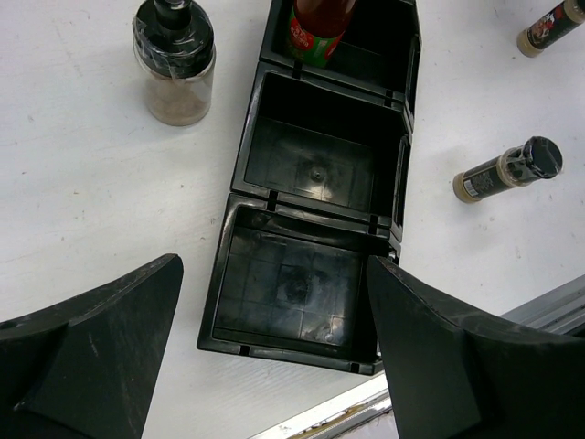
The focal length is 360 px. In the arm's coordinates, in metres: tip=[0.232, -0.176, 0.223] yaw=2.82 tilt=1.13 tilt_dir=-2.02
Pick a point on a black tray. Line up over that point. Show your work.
Black tray: at (289, 301)
Spot straight below the gripper: (224, 286)
Offset right in the picture ≈ 0.064 m
Offset up in the picture ≈ -0.012 m
Picture right, in the arm's axes = (cos(yaw), sin(yaw)) = (cos(2.82), sin(2.82)) = (-0.949, 0.316)
Picture up, in the arm's axes = (-sin(yaw), cos(yaw)) = (-0.316, -0.949)
Move = offset right * picture right + offset up * picture up = 0.064 * (-0.949, 0.316) + (-0.012) * (-0.316, -0.949) = (-0.057, 0.032) m
Goal = tip + move = (0.232, -0.176) + (-0.057, 0.032) = (0.175, -0.144) m
Distance to move = sqrt((-0.057)^2 + 0.032^2) = 0.065 m
Already lined up (within 0.02 m)? 0.065 >= 0.02, so no
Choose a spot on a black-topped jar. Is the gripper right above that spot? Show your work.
Black-topped jar: at (174, 31)
Spot straight below the gripper: (224, 286)
Offset right in the picture ≈ -0.055 m
Offset up in the picture ≈ 0.171 m
Picture right, in the arm's axes = (cos(yaw), sin(yaw)) = (cos(2.82), sin(2.82)) = (-0.949, 0.316)
Picture up, in the arm's axes = (-sin(yaw), cos(yaw)) = (-0.316, -0.949)
Move = offset right * picture right + offset up * picture up = -0.055 * (-0.949, 0.316) + 0.171 * (-0.316, -0.949) = (-0.002, -0.180) m
Goal = tip + move = (0.232, -0.176) + (-0.002, -0.180) = (0.230, -0.356) m
Distance to move = sqrt((-0.002)^2 + (-0.180)^2) = 0.180 m
Lined up (within 0.02 m)? 0.180 >= 0.02, so no
